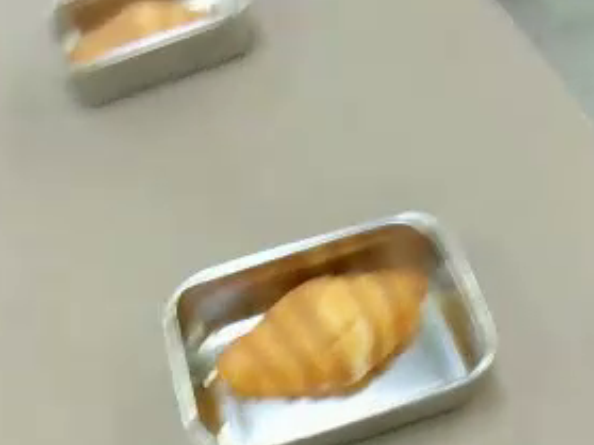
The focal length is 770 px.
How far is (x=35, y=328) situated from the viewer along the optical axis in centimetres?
55.0

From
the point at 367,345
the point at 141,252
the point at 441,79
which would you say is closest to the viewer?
the point at 367,345

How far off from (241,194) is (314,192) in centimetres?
5.6

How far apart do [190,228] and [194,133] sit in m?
0.102

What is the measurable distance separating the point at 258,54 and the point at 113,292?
10.49 inches

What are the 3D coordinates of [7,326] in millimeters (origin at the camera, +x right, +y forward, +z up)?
(-220, 555, -78)

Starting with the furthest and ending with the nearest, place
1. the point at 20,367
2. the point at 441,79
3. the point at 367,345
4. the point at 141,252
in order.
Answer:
1. the point at 441,79
2. the point at 141,252
3. the point at 20,367
4. the point at 367,345

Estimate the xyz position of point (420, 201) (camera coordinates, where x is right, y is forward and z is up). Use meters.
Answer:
(0.092, 0.568, 0.016)

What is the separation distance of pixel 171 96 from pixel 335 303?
11.55 inches

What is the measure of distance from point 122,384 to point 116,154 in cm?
21.9

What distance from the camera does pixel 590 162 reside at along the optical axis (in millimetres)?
566

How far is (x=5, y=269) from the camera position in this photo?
59.0 centimetres

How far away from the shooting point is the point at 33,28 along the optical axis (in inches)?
30.93

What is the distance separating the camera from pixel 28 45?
2.516 feet

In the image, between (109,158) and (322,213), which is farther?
(109,158)

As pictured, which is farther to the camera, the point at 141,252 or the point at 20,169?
the point at 20,169

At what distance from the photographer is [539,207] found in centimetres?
54.9

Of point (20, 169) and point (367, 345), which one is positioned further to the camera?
point (20, 169)

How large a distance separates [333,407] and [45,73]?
459mm

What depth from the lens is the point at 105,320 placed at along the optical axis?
0.545 m

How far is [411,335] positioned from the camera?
493 millimetres

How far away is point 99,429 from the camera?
493 millimetres

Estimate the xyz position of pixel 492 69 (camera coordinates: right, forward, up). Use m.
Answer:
(0.168, 0.641, 0.133)
